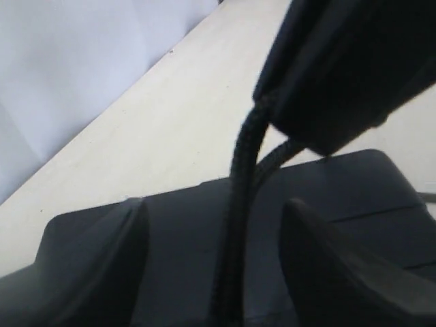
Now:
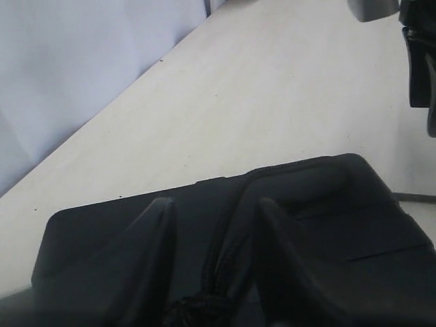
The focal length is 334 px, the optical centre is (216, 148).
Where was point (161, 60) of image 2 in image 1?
[171, 51]
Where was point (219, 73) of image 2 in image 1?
[230, 63]
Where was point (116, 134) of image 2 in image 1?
[124, 130]
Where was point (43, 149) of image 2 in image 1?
[51, 147]
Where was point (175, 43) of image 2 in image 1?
[185, 33]
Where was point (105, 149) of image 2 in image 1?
[112, 146]
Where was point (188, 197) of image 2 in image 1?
[191, 199]
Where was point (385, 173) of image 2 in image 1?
[411, 168]
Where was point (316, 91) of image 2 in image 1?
hidden
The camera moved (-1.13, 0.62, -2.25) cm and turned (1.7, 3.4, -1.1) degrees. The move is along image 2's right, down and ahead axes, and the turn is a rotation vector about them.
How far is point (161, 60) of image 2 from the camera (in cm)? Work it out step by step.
Match in image 1: (171, 51)
Lens distortion: small
With the camera's turn undone = (171, 51) rotated by (-1.7, -3.4, 1.1) degrees = (153, 60)
Disparity in x = 153 − 161 = -8 px, too small to triangulate
Depth ≈ 65.7 cm
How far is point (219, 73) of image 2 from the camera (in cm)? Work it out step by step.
Match in image 1: (230, 63)
Lens distortion: small
With the camera's turn undone = (230, 63) rotated by (-1.7, -3.4, 1.1) degrees = (212, 74)
Disparity in x = 212 − 219 = -7 px, too small to triangulate
Depth ≈ 57.8 cm
